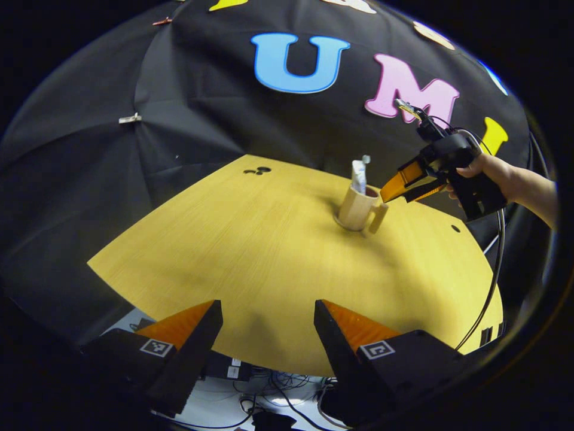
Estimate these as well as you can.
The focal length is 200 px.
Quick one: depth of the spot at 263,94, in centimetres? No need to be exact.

57 centimetres

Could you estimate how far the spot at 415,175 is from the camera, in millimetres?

268 millimetres

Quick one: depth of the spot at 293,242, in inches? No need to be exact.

15 inches

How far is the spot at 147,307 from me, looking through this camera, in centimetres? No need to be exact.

19 centimetres

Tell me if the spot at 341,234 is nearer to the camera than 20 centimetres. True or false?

False

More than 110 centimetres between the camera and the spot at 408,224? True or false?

False

